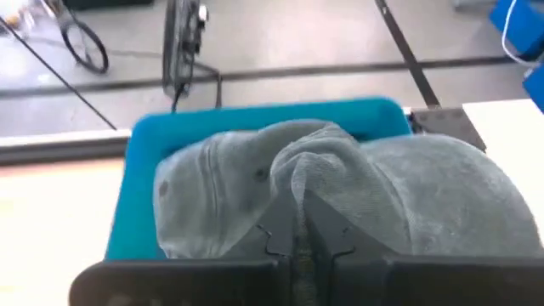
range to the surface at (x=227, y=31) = 1.810 metres.
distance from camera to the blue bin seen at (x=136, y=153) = 0.237 metres.
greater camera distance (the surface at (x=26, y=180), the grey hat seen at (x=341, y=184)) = The surface at (x=26, y=180).
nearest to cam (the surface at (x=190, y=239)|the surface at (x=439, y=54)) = The surface at (x=190, y=239).
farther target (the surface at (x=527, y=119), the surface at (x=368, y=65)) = The surface at (x=368, y=65).
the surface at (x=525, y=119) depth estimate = 0.321 metres.
